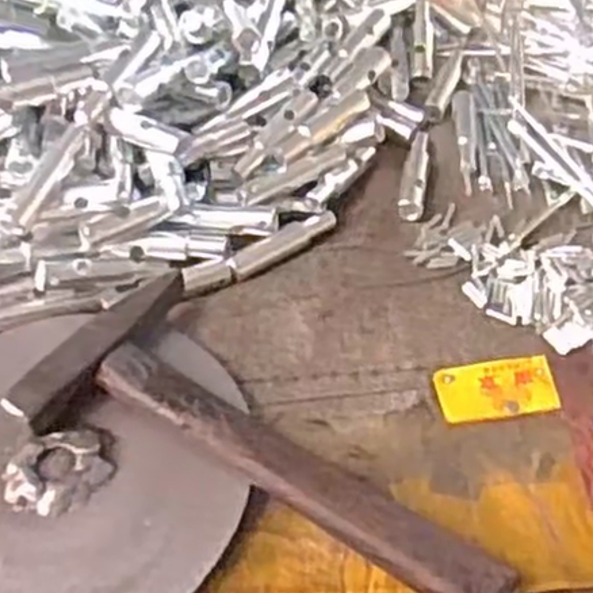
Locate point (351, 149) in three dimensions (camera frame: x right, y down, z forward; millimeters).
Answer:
(25, -67, 411)

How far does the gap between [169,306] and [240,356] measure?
0.034m

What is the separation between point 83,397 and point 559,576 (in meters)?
0.175

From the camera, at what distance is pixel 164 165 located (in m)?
0.384

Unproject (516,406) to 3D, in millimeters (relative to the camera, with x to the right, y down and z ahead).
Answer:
(84, 42, 345)

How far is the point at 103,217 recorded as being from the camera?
37.4 centimetres

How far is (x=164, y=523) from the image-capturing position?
316 mm

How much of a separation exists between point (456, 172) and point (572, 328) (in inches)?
3.89

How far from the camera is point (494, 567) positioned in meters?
0.287

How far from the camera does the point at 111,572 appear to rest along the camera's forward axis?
1.010ft

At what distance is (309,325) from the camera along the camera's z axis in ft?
1.217

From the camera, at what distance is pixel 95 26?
40.5 centimetres

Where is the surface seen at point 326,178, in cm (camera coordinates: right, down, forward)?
(1.4, -5.3, 40.5)

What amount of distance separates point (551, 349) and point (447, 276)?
55 mm

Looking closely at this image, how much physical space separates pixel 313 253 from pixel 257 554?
0.129m

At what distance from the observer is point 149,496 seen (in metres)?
0.322

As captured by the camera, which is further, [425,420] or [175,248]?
[175,248]

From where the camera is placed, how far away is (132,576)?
1.004 feet

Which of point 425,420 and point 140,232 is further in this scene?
point 140,232

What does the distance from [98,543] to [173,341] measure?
0.079m
